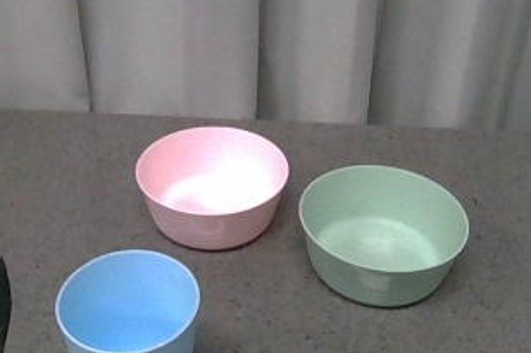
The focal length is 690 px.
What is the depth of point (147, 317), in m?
0.415
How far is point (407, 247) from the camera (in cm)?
51.5
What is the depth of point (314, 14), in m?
0.647
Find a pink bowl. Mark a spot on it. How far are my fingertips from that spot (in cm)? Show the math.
Where the fingertips would meet: pixel (275, 275), depth ≈ 10.0 cm
Pink bowl: pixel (211, 181), depth ≈ 58.7 cm
Forward = object depth - fingertip depth = 58.7 - 10.0 = 48.7 cm
Right of the fingertips ≈ -1.7 cm
Down from the fingertips ≈ 2.9 cm
Straight-line distance = sqrt(forward^2 + right^2 + down^2) = sqrt(48.7^2 + (-1.7)^2 + 2.9^2) = 48.8 cm
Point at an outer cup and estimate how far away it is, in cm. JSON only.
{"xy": [126, 307], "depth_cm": 41.1}
